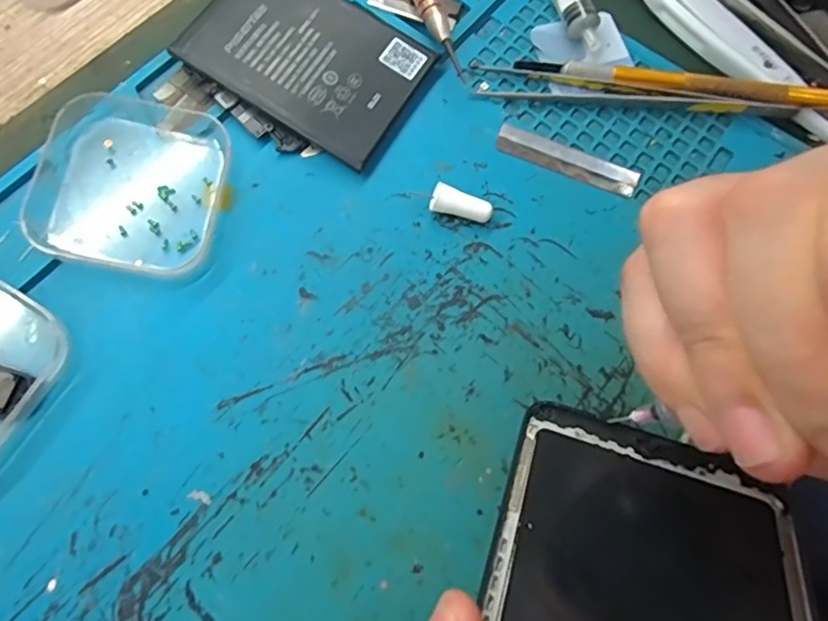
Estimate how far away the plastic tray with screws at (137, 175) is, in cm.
20.7
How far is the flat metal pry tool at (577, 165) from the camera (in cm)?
22.7
